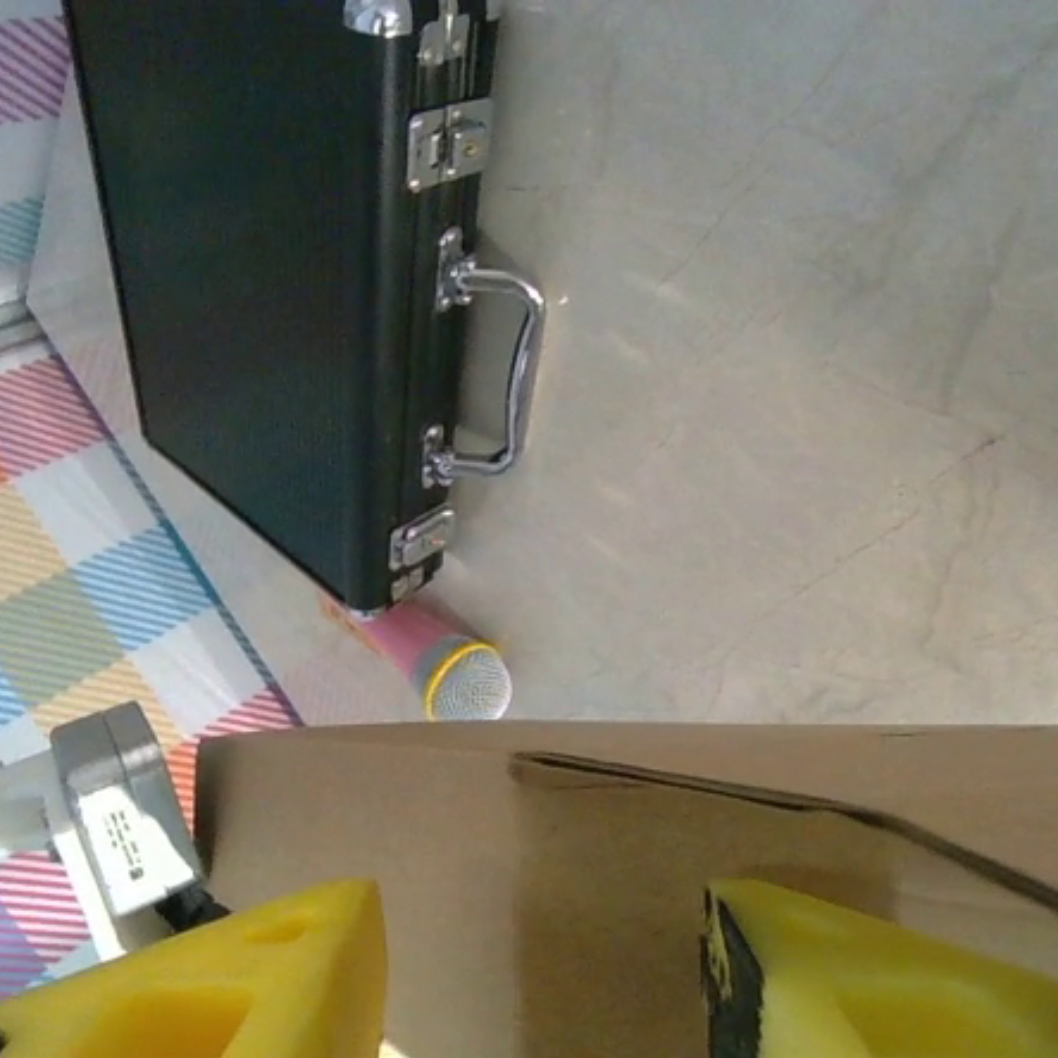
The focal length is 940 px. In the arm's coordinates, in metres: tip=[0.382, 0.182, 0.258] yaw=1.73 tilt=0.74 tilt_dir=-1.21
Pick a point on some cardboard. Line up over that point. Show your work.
Cardboard: pixel (492, 828)
Spot straight below the gripper: (622, 846)
Error right in the image ≈ -0.016 m
Error up in the image ≈ -0.006 m
Image right, in the arm's axes = (cos(yaw), sin(yaw)) = (cos(1.73), sin(1.73)) = (-0.159, 0.987)
Image up, in the arm's axes = (-sin(yaw), cos(yaw)) = (-0.987, -0.159)
Move = error right × image right + error up × image up = -0.016 × (-0.159, 0.987) + (-0.006) × (-0.987, -0.159) = (0.008, -0.015) m
Target = tip + move = (0.382, 0.182) + (0.008, -0.015) = (0.390, 0.167) m
Distance to move = √(0.008² + (-0.015)²) = 0.017 m
Already lined up (within 0.02 m)? 0.017 < 0.02, so yes
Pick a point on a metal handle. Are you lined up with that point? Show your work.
Metal handle: pixel (465, 279)
Spot straight below the gripper: (622, 846)
Error right in the image ≈ -0.231 m
Error up in the image ≈ -0.030 m (as if seen from straight overhead; perspective puts the point's pixel above the landing spot)
Image right, in the arm's axes = (cos(yaw), sin(yaw)) = (cos(1.73), sin(1.73)) = (-0.159, 0.987)
Image up, in the arm's axes = (-sin(yaw), cos(yaw)) = (-0.987, -0.159)
Move = error right × image right + error up × image up = -0.231 × (-0.159, 0.987) + (-0.030) × (-0.987, -0.159) = (0.066, -0.223) m
Target = tip + move = (0.382, 0.182) + (0.066, -0.223) = (0.448, -0.041) m
Distance to move = √(0.066² + (-0.223)²) = 0.233 m
Lined up (within 0.02 m)? 0.233 ≥ 0.02, so no
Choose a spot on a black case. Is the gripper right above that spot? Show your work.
Black case: pixel (279, 244)
Spot straight below the gripper: (622, 846)
Error right in the image ≈ -0.295 m
Error up in the image ≈ -0.017 m (as if seen from straight overhead; perspective puts the point's pixel above the landing spot)
Image right, in the arm's axes = (cos(yaw), sin(yaw)) = (cos(1.73), sin(1.73)) = (-0.159, 0.987)
Image up, in the arm's axes = (-sin(yaw), cos(yaw)) = (-0.987, -0.159)
Move = error right × image right + error up × image up = -0.295 × (-0.159, 0.987) + (-0.017) × (-0.987, -0.159) = (0.064, -0.288) m
Target = tip + move = (0.382, 0.182) + (0.064, -0.288) = (0.446, -0.106) m
Distance to move = √(0.064² + (-0.288)²) = 0.295 m
Lined up (within 0.02 m)? 0.295 ≥ 0.02, so no
